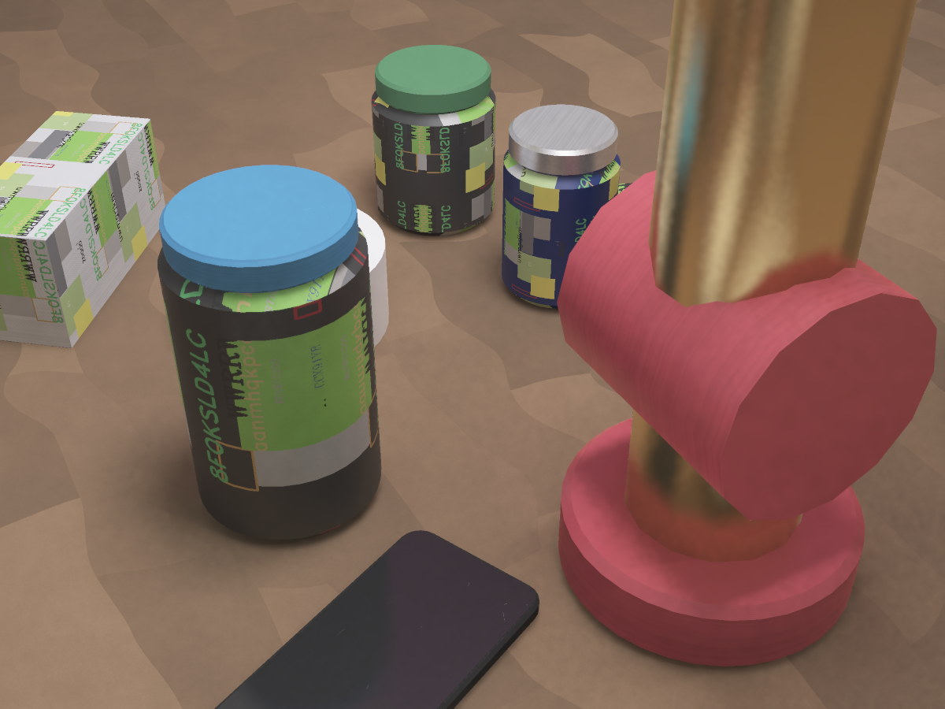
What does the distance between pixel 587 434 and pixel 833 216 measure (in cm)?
23.1

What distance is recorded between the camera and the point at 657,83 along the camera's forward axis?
925mm

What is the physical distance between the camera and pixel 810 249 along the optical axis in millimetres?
401

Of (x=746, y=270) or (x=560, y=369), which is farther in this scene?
(x=560, y=369)

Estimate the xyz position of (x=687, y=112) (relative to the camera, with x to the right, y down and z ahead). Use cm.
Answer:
(6.9, -7.8, 39.2)

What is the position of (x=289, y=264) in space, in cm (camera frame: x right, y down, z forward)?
(-6.9, -3.4, 45.8)

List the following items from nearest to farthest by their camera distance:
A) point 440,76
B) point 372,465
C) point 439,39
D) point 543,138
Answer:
point 372,465, point 543,138, point 440,76, point 439,39

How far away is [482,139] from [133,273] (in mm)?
219

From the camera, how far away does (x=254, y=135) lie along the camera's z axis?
0.857 m

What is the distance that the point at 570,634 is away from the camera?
502 millimetres

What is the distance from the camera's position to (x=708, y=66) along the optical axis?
37.6cm

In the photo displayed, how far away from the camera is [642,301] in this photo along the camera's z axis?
440 millimetres

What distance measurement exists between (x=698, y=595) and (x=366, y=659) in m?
0.132

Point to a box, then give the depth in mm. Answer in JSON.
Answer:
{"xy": [73, 222], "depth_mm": 644}

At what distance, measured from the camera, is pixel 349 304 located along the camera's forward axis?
0.485 meters

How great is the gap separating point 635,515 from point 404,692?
0.385ft

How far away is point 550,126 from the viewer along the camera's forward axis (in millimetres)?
649

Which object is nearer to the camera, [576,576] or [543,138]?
[576,576]
